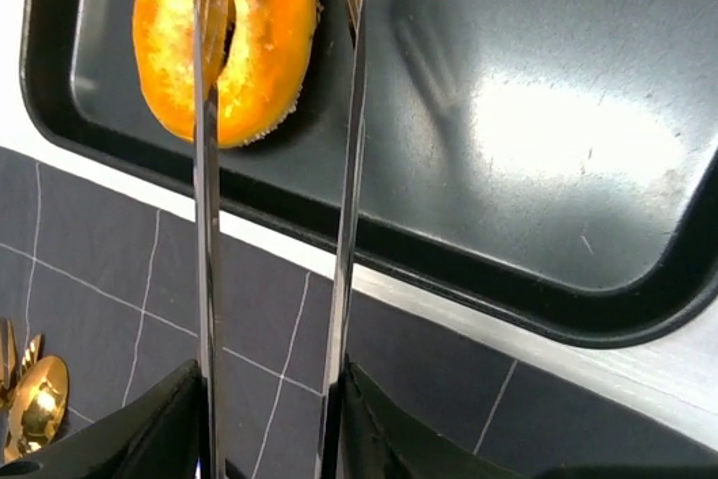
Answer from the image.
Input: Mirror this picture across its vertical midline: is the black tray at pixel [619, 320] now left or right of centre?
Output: left
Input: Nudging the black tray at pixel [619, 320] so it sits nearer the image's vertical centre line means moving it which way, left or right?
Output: left
